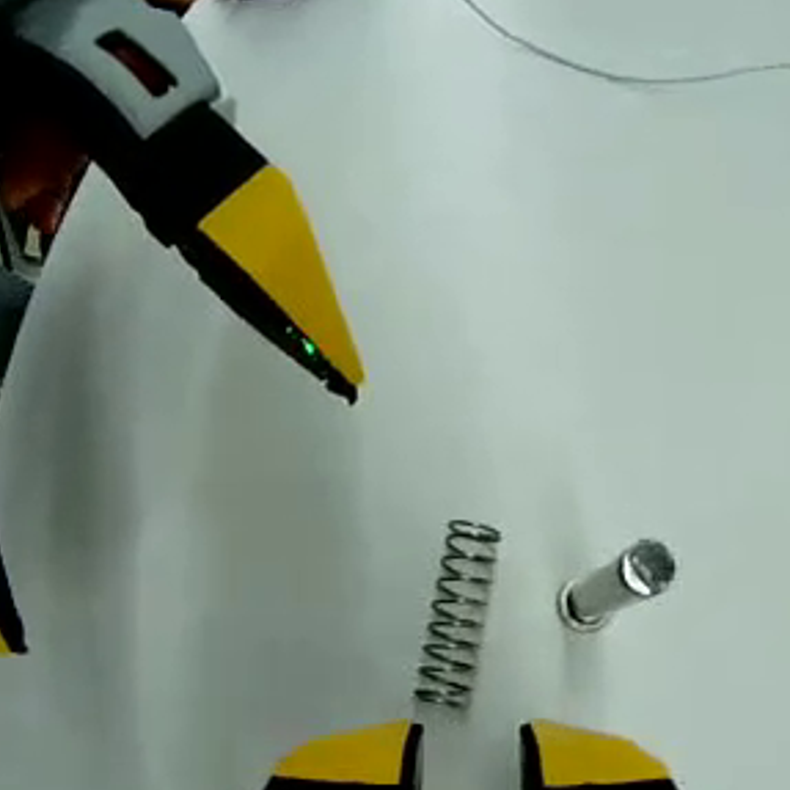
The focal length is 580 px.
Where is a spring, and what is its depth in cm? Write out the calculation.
Pixel: (472, 543)
Endpoints: (442, 703), (473, 524)
Apparent size = √((473 - 442)² + (703 - 524)²) = 182 px
True size ≈ 5.2 cm
Distance = focal length × true size / apparent size = 580 × 5.2 / 182 = 16.6 cm
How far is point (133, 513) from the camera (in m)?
0.167
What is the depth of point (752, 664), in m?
0.156
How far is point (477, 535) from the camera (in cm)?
16.5
